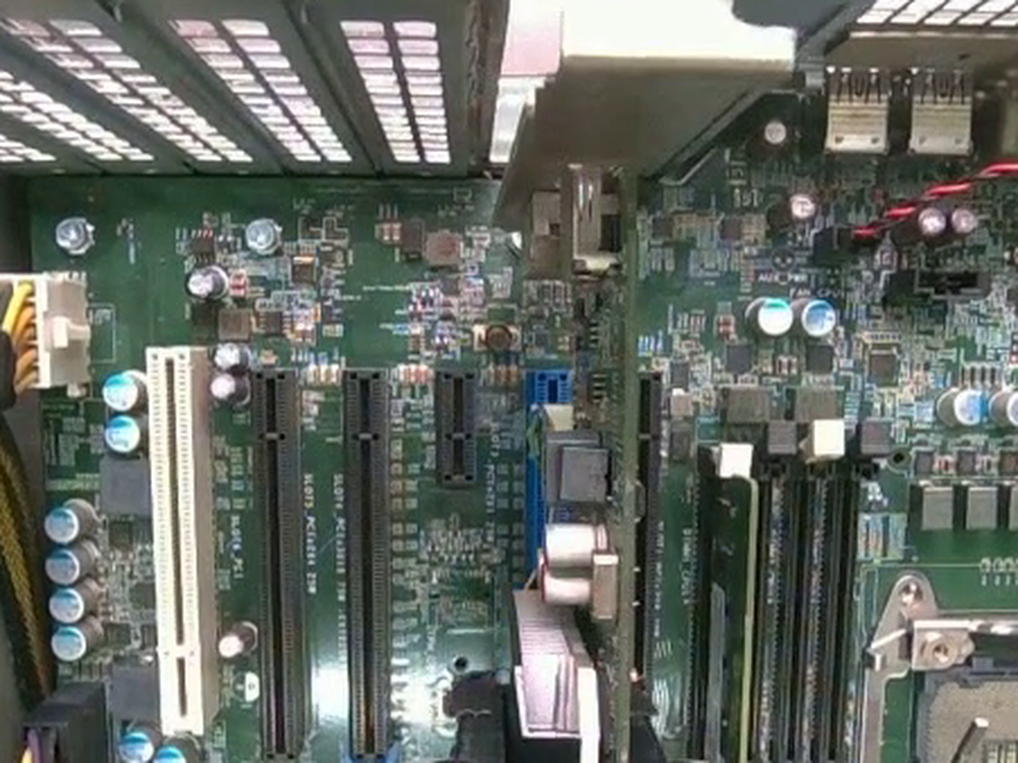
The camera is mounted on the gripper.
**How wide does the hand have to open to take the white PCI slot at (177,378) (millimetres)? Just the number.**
12

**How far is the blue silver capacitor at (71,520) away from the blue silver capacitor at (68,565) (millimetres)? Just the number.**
10

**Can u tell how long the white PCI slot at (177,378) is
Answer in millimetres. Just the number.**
85

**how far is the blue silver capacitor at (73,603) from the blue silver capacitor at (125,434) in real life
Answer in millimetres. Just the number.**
41

